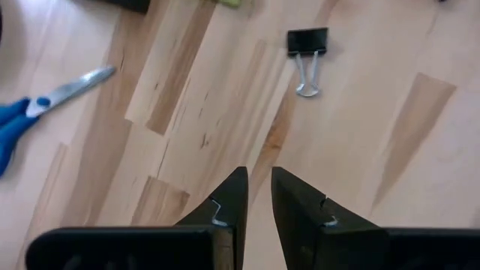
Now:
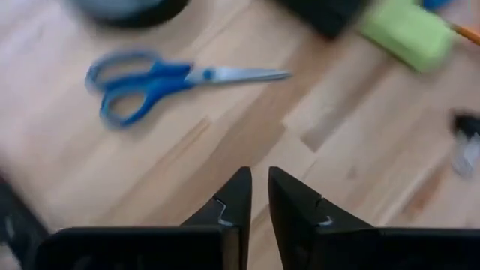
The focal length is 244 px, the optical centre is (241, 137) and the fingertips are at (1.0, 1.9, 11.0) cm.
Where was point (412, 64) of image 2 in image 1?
[227, 1]
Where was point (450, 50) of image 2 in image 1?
out of view
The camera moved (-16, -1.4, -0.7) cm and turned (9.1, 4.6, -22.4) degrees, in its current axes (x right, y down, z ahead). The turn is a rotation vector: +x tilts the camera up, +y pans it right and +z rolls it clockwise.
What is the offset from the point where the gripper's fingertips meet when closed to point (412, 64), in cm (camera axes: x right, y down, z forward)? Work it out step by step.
Same point in image 1: (227, 1)
Lens distortion: small
Without the rotation = (227, 1) rotated by (-9.1, -4.6, 22.4) degrees = (252, 48)
Disparity in x = 252 − 412 = -160 px
Pixels from centre = 252 − 241 = 11 px
Depth = (focal length × move right − pixels from centre × move ahead) / disparity = (244 × (-16) − 11 × (-0.7)) / (-160) = (-3904 − (-7.7)) / (-160) = -3896.3 / (-160) = 24.4 cm
Right of the camera ≈ 17.4 cm
Down from the camera ≈ -7.4 cm
Offset = (right, down, depth) − fingertips = (17.4, -7.4, 24.4) − (1.0, 1.9, 11.0) = (16.4, -9.3, 13.4) cm
If I closed now, would that point be between the fingertips? no
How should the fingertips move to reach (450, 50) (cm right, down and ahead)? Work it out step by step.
Same point in image 1: out of view, so can't triangulate
Estimated depth ≈ 24.8 cm
Right of the camera ≈ 21.5 cm
Down from the camera ≈ -8.9 cm
Offset = (right, down, depth) − fingertips = (21.5, -8.9, 24.8) − (1.0, 1.9, 11.0) = (20.5, -10.8, 13.8) cm
If I closed now, would that point be between the fingertips? no
